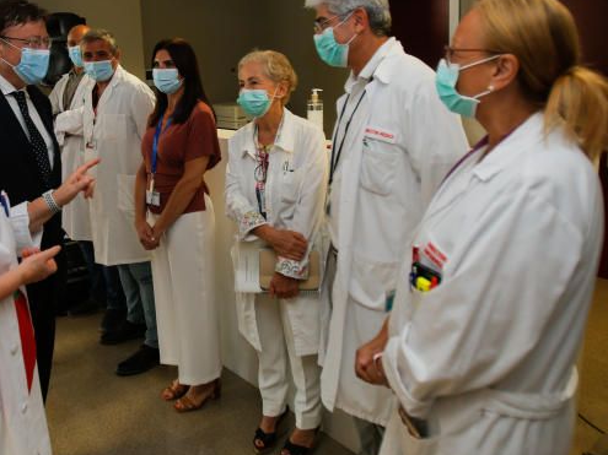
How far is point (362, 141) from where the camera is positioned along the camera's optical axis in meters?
1.62

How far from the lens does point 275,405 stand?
227 cm

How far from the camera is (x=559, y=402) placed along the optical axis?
3.62 feet

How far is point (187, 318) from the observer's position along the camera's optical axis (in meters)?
2.37

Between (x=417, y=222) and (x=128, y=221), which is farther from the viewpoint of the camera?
(x=128, y=221)

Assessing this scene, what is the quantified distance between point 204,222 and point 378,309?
0.94 metres

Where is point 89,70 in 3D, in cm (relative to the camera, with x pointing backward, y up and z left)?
(-264, 84, 115)

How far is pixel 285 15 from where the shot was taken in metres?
6.30

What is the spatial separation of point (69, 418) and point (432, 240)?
2009 mm

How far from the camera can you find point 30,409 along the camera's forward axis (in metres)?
1.29

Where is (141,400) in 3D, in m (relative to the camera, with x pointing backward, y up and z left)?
(-2.54, -0.82, 0.78)

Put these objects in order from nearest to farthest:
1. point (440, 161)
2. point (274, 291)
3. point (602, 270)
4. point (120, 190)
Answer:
point (440, 161) → point (274, 291) → point (120, 190) → point (602, 270)

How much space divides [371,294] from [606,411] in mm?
1583

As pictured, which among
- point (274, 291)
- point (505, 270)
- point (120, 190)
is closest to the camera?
point (505, 270)

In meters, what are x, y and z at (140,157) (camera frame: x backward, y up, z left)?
(-2.67, 0.37, 0.86)

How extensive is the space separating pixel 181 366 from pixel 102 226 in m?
0.85

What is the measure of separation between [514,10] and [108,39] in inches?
84.3

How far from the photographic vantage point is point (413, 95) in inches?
62.5

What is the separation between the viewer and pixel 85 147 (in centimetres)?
287

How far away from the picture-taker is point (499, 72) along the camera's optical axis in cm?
110

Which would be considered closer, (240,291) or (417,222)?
(417,222)

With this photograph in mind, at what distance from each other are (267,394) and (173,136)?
1.12 m

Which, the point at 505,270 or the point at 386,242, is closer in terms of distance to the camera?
the point at 505,270
